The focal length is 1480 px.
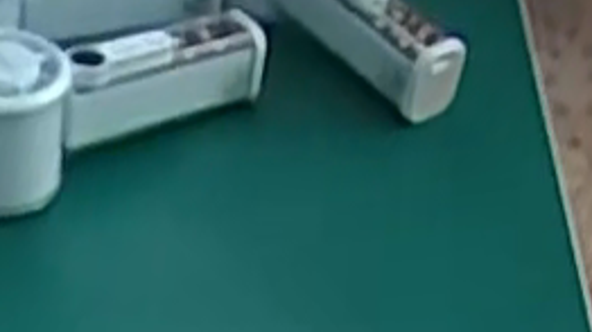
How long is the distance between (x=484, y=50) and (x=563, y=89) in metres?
0.308

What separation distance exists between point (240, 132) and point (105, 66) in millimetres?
77

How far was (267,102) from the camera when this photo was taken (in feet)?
2.151

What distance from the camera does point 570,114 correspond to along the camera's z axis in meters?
0.943

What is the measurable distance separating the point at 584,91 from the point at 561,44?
0.119 ft

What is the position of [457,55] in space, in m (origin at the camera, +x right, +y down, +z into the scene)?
(0.071, -0.049, 0.652)

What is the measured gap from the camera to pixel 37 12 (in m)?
0.639

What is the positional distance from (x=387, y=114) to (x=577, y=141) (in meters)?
0.316

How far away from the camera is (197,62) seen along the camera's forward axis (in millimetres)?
630

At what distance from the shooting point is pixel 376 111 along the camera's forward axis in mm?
659

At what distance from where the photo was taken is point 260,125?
0.649 meters

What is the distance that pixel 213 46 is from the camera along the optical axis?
632mm

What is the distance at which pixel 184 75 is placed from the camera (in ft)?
2.059

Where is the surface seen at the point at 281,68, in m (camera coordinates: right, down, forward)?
(-0.007, -0.043, 0.658)

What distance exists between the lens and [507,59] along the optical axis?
2.182 feet

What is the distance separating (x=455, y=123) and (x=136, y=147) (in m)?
0.146

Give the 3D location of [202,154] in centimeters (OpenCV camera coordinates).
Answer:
(-4.1, -0.5, 63.8)
